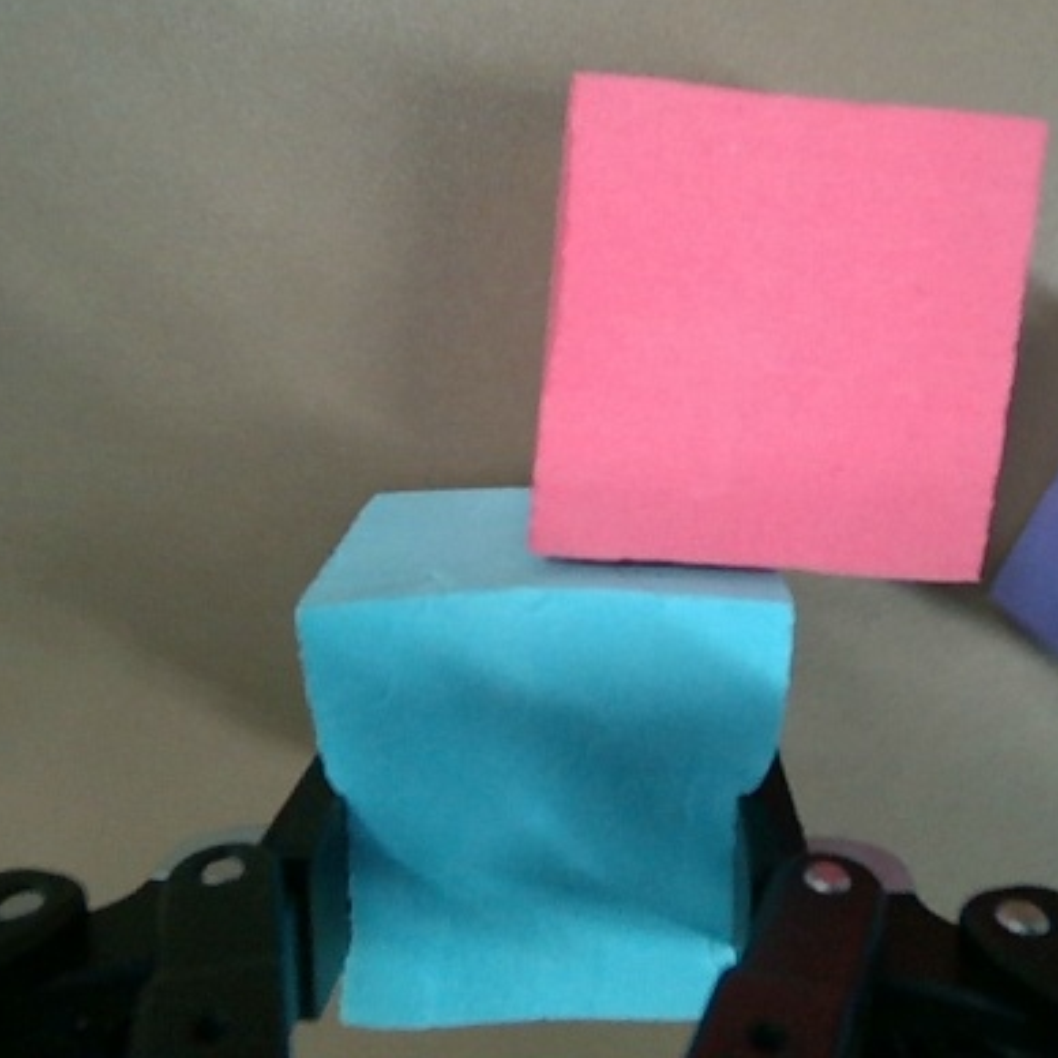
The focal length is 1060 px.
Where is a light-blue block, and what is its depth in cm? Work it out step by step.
Pixel: (546, 732)
Endpoints: (329, 762), (776, 748)
Apparent size = sqrt((776 - 329)^2 + (762 - 748)^2) = 447 px
True size: about 5.6 cm
Distance from the camera = focal length * true size / apparent size = 1060 * 5.6 / 447 = 13.3 cm
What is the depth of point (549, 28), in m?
0.179
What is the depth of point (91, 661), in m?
0.192
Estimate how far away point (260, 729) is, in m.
0.197
